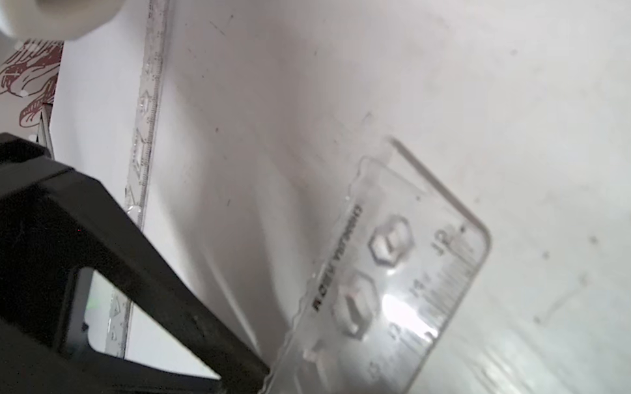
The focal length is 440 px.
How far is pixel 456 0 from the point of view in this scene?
8.1cm

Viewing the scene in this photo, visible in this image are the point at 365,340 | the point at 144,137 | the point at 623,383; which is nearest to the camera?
the point at 623,383

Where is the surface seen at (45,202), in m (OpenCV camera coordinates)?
(-0.061, 0.001, 0.099)

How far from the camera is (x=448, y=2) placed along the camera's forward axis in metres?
0.082

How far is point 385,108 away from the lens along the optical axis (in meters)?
0.095

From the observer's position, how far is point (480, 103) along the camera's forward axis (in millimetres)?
77

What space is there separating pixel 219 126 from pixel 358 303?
0.276 feet

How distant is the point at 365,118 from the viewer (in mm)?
99

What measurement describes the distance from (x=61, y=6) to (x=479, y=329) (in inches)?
3.54

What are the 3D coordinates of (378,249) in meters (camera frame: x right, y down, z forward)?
(0.014, 0.011, 0.096)

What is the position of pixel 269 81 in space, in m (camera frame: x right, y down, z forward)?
(-0.014, -0.032, 0.131)

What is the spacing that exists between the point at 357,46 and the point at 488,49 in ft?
0.110

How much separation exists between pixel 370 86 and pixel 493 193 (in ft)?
0.119

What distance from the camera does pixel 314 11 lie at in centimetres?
11.5

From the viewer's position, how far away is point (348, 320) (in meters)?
0.102

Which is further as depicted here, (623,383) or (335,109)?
(335,109)

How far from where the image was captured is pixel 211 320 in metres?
0.103

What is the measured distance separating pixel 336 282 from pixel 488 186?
0.142 ft

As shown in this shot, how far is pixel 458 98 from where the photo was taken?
81mm

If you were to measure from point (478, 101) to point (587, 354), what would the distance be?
4.1cm

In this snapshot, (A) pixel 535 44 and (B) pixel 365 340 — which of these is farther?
(B) pixel 365 340

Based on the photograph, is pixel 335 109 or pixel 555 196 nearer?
pixel 555 196

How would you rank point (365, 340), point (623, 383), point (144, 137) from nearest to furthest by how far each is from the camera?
point (623, 383)
point (365, 340)
point (144, 137)
